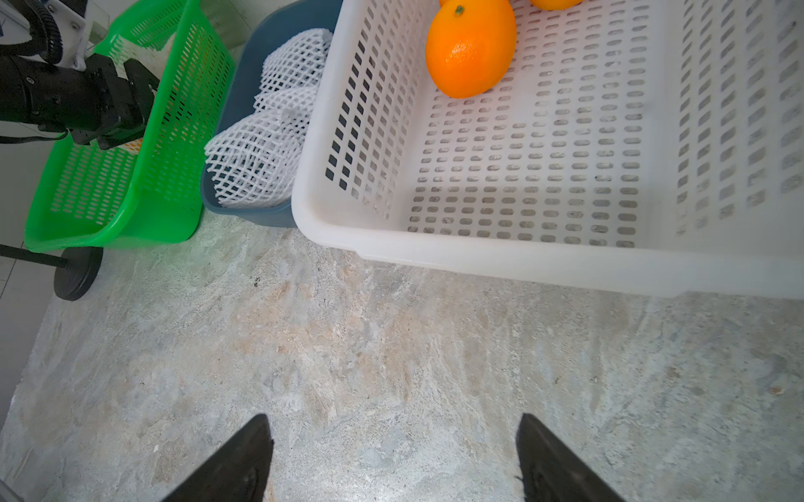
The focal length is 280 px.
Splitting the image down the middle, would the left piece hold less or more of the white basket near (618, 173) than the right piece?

Less.

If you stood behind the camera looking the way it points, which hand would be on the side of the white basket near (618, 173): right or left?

Right.

